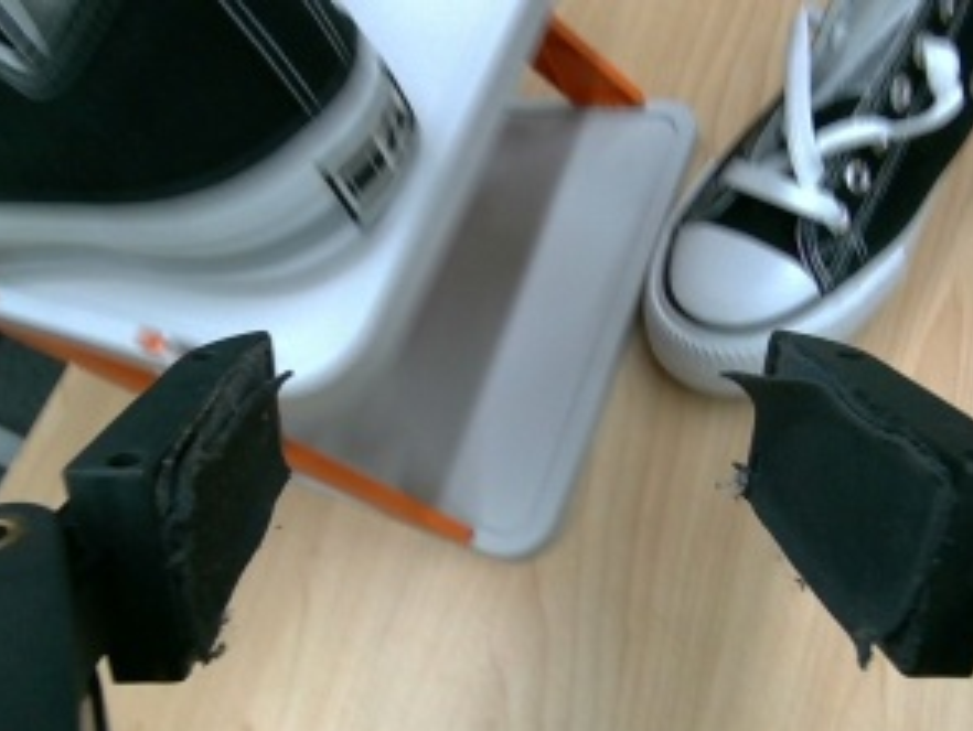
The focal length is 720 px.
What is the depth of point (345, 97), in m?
0.16
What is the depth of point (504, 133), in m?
0.41
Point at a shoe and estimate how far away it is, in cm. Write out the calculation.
Position in the image: (799, 223)
Opposite edges: (766, 117), (921, 218)
Size in pixels = sqrt((921 - 766)^2 + (218 - 117)^2) = 185 px
Real size ≈ 7.1 cm
Depth = focal length * real size / size in pixels = 720 * 7.1 / 185 = 27.6 cm
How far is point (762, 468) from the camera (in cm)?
10.4
